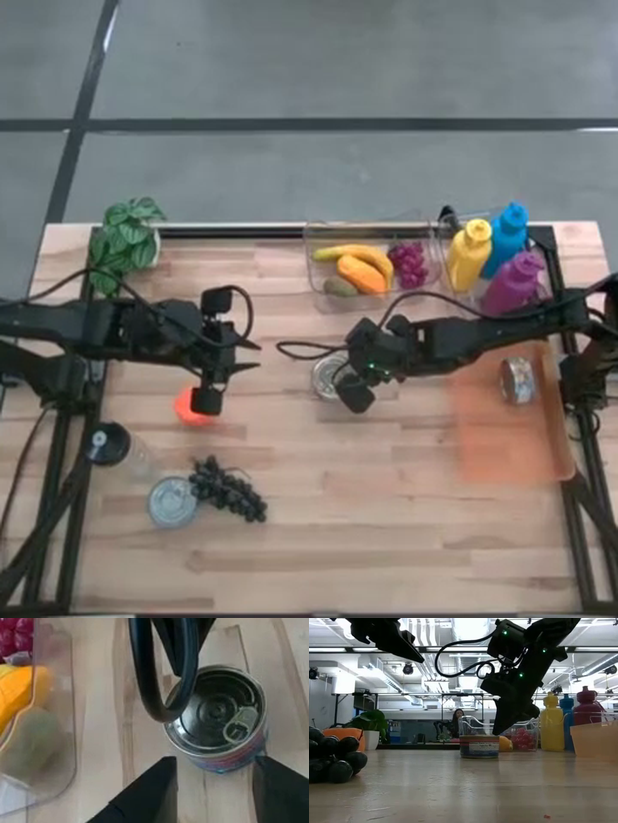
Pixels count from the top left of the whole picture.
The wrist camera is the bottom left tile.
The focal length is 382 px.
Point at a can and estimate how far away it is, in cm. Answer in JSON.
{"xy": [216, 718], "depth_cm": 29.6}
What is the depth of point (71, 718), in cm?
40.5
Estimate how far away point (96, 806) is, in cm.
34.1
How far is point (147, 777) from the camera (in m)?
0.088
